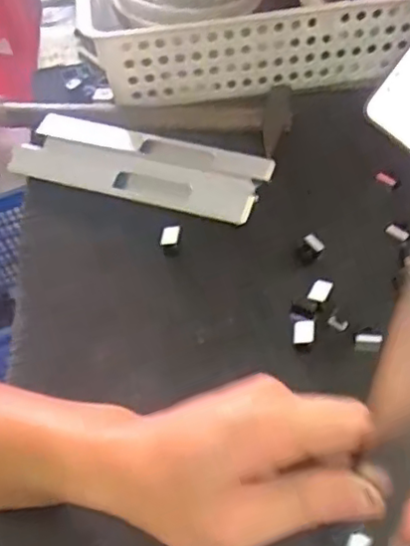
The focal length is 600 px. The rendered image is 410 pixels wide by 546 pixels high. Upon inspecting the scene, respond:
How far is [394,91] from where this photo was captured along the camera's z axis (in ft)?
1.713

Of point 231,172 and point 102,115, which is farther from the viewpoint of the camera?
point 102,115

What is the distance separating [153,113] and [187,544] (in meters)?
0.399

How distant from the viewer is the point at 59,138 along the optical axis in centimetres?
52.5

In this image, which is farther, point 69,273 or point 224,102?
point 224,102

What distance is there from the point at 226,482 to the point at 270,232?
0.785 feet

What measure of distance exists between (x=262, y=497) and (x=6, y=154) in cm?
152.7

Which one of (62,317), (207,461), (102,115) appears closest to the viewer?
(207,461)

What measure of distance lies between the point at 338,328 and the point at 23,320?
227mm

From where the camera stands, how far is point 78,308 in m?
0.448

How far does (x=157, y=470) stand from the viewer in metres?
0.266

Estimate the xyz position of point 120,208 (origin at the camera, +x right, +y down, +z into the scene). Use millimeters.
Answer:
(-66, -51, 483)

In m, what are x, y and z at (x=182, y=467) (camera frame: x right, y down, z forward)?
(-0.010, 0.085, 0.259)

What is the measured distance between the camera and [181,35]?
20.12 inches

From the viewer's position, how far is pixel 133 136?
0.521 m

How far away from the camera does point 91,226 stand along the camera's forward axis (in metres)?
0.480

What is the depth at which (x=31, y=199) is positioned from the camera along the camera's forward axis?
0.509m

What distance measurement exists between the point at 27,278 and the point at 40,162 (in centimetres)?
10.9

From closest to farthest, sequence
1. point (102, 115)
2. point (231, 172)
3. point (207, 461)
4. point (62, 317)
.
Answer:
point (207, 461) < point (62, 317) < point (231, 172) < point (102, 115)

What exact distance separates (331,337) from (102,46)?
30.8 cm

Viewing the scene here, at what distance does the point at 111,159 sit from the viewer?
50.3 cm

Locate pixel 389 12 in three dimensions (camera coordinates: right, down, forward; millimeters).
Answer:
(159, -224, 520)

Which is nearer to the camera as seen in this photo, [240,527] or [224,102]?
[240,527]
